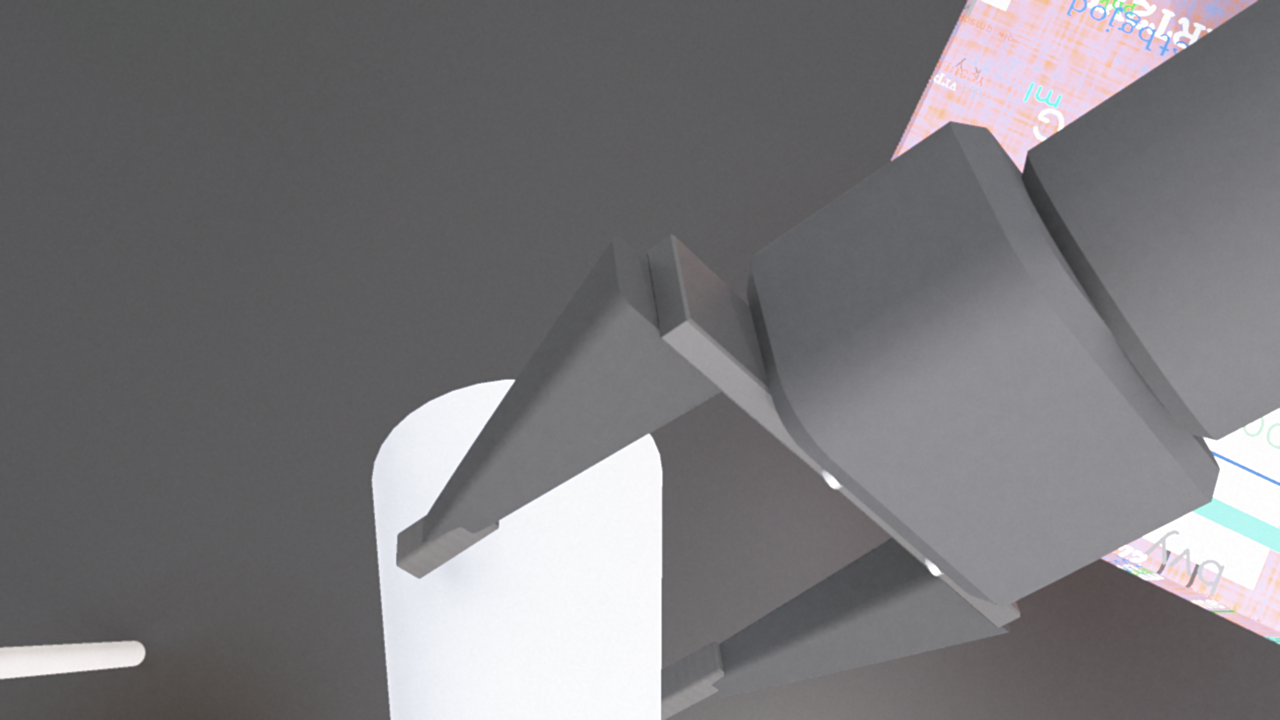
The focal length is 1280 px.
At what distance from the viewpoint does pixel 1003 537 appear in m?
0.22

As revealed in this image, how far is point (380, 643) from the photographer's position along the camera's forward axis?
4.864 ft

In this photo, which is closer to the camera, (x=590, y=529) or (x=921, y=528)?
(x=921, y=528)

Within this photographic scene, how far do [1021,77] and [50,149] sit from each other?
1.37 meters

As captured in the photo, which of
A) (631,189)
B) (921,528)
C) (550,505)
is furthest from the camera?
(631,189)

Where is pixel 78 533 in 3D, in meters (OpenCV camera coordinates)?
(-0.666, 0.206, 1.514)

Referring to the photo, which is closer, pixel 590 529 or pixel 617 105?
pixel 590 529

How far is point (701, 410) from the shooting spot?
5.018 feet

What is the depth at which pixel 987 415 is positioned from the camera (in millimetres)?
199

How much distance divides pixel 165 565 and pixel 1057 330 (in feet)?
4.84

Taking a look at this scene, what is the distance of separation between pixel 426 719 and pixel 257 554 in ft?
4.41

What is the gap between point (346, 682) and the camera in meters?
1.48

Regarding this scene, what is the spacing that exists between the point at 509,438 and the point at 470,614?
0.04 meters

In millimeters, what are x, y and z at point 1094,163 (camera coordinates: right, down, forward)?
(70, -30, 197)

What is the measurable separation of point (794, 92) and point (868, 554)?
1397 mm

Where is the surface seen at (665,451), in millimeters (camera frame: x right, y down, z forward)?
(30, 109, 1521)

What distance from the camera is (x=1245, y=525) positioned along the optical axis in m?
0.57

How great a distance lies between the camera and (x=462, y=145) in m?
1.60

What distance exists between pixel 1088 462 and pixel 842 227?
0.06 m

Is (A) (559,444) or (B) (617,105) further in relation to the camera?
(B) (617,105)

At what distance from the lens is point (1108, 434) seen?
0.20 metres

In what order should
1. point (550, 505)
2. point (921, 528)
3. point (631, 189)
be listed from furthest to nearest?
point (631, 189), point (550, 505), point (921, 528)

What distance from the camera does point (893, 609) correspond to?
261 mm
